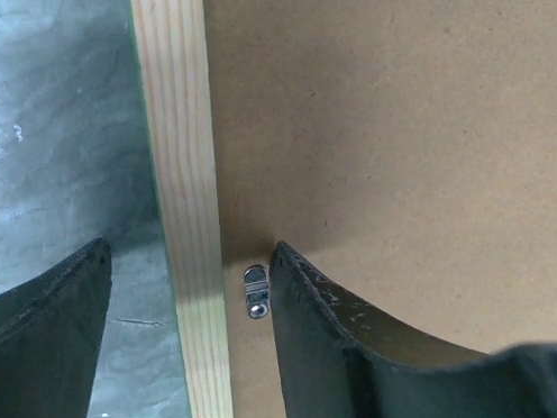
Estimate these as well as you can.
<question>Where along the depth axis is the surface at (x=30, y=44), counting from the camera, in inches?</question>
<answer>4.3 in.</answer>
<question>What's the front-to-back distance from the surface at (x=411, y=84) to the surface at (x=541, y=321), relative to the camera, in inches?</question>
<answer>3.1 in.</answer>
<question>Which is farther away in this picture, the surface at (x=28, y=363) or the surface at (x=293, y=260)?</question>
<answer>The surface at (x=293, y=260).</answer>
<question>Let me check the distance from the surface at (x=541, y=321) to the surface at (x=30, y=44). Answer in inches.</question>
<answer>8.6 in.</answer>
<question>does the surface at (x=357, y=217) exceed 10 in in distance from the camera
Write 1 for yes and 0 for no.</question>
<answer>0</answer>
